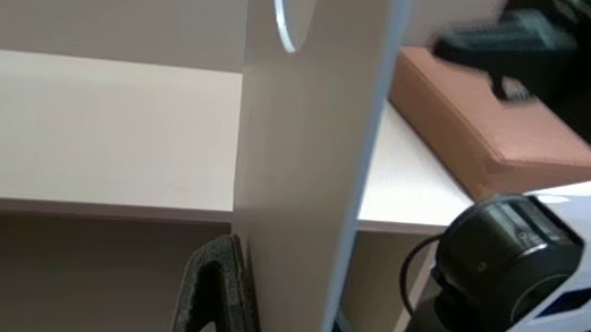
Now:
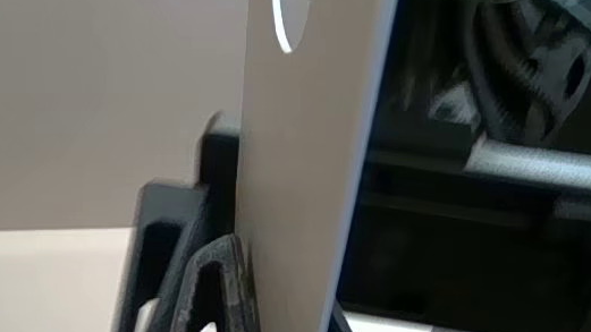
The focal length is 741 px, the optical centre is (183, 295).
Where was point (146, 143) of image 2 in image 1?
out of view
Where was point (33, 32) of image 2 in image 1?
out of view
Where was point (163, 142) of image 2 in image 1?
out of view
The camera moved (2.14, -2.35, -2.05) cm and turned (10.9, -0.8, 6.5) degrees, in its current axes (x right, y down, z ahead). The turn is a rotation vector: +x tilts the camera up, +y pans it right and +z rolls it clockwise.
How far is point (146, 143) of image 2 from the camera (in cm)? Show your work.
Match in image 1: out of view, so can't triangulate
Estimated depth ≈ 132.5 cm
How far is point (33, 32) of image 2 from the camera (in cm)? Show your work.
Match in image 1: out of view, so can't triangulate
Estimated depth ≈ 119.5 cm
